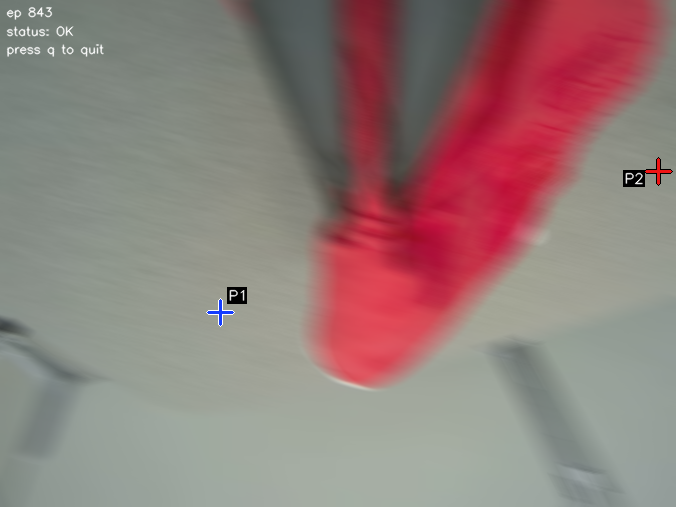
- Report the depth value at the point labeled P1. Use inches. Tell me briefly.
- About 10 inches from the camera.
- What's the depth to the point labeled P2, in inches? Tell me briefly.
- About 8 inches.
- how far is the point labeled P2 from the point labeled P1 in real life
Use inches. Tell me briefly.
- I'd say 13 inches.
